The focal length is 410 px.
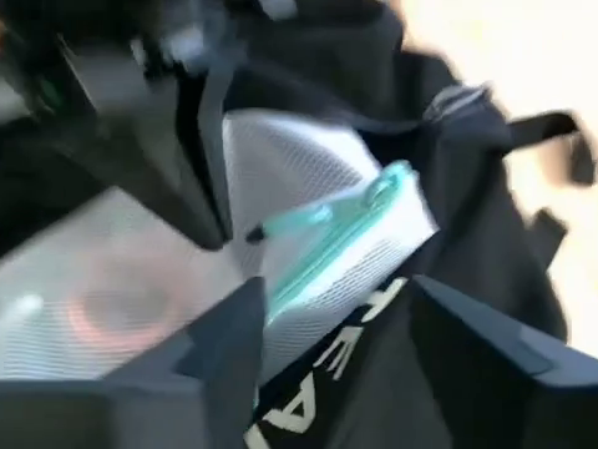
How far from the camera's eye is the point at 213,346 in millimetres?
67

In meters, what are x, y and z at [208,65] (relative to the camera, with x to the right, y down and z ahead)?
(-0.033, -0.059, 0.149)

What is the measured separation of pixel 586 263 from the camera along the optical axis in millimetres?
308

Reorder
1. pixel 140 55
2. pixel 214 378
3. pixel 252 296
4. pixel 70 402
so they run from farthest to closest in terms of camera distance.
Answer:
1. pixel 140 55
2. pixel 252 296
3. pixel 214 378
4. pixel 70 402

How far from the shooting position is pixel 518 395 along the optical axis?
61 millimetres

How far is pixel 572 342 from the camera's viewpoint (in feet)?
0.948

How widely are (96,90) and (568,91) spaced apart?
1.285 ft

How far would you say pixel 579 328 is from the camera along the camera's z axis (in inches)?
11.50

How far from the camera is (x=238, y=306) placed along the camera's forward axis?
8.5cm

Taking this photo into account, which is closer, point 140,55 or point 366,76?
point 140,55

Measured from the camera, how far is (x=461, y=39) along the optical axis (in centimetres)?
36.7

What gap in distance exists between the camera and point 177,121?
14.3cm

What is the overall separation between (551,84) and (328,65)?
8.65 inches

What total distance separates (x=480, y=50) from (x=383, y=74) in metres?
0.145

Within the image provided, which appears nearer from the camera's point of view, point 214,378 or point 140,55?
point 214,378

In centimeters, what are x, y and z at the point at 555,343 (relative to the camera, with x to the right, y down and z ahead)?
(4.3, 2.0, 6.6)

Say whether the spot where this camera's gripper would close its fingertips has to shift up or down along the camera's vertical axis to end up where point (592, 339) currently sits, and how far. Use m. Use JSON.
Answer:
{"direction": "down", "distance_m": 0.066}

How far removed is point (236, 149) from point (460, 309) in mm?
187

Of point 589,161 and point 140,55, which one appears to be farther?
point 589,161

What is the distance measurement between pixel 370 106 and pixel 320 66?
4.5cm

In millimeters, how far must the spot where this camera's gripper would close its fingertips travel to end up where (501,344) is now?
48

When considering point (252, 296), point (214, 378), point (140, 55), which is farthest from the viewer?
point (140, 55)

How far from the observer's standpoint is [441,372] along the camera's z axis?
0.287 ft

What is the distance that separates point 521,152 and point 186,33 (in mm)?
298

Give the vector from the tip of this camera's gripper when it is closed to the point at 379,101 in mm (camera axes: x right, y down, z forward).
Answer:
(45, -105, 174)

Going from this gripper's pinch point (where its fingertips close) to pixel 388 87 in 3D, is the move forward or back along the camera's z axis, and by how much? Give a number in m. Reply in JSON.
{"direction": "forward", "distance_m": 0.174}

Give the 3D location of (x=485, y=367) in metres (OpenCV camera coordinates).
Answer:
(0.033, 0.025, 0.070)
